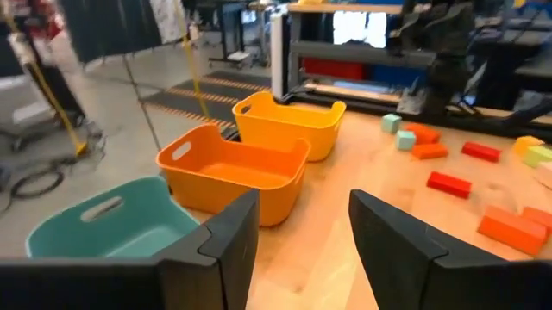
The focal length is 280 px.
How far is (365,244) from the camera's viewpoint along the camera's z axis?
0.090 m

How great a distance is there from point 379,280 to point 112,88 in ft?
12.756

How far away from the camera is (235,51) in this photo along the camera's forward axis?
4.307 meters

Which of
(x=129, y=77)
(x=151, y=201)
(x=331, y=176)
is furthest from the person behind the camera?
(x=129, y=77)

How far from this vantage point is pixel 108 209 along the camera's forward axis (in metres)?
0.340

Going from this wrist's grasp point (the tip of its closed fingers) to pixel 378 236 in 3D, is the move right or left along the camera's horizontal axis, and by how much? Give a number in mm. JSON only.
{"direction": "right", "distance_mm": 19}

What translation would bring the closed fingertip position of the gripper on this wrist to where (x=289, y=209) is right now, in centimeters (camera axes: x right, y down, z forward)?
(0.5, 5.3, 27.7)

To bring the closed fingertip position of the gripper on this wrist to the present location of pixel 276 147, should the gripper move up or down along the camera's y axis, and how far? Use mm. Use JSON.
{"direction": "up", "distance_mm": 38}

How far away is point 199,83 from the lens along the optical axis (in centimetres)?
335.6

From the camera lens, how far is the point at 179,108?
276.9cm

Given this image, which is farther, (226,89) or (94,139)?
(226,89)

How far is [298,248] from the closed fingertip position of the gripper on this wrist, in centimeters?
25.5

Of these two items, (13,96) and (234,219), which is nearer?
(234,219)

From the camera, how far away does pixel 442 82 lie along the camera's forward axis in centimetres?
61.1

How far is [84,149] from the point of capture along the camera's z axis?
2155mm

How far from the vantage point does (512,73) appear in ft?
3.146

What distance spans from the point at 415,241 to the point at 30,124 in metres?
3.191

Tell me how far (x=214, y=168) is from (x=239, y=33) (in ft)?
13.641

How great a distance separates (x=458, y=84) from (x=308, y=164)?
39.1 cm

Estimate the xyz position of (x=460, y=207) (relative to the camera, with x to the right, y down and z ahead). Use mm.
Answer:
(263, 73, 400)

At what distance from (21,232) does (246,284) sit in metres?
1.993

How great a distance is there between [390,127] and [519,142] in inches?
9.25

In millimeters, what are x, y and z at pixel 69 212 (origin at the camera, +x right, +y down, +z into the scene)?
(-235, 61, 310)

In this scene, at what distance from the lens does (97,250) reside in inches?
13.45

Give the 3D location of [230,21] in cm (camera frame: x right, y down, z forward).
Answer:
(-69.9, -199.6, 408.2)

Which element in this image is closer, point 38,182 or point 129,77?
point 38,182

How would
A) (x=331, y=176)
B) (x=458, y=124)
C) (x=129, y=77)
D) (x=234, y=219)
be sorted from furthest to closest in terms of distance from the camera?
(x=129, y=77)
(x=458, y=124)
(x=331, y=176)
(x=234, y=219)
